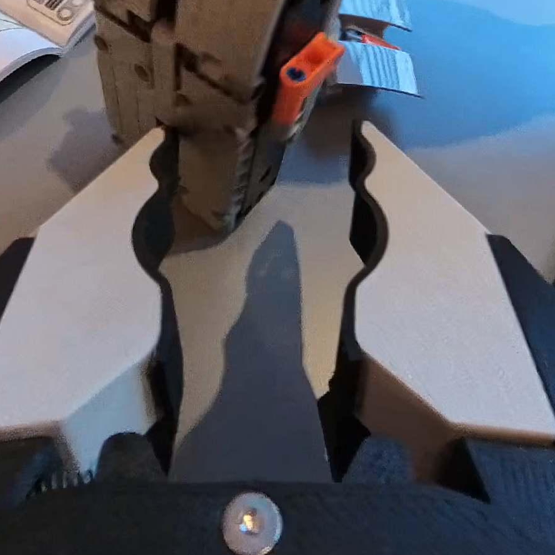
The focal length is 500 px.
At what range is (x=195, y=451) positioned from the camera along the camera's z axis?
6.55 inches

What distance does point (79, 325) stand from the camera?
0.078m

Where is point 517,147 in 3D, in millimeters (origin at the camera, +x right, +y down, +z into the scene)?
(107, -61, 219)

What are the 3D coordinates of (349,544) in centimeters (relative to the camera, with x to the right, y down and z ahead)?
(0.7, 2.4, 5.5)

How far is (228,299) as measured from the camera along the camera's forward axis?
18.2 centimetres

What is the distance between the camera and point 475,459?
0.215ft

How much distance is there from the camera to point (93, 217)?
97 mm

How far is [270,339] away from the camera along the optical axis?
0.589ft

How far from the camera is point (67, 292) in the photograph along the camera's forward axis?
0.083 meters

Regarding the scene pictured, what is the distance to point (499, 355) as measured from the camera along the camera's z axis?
0.248 feet

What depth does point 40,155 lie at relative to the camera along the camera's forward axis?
188 millimetres
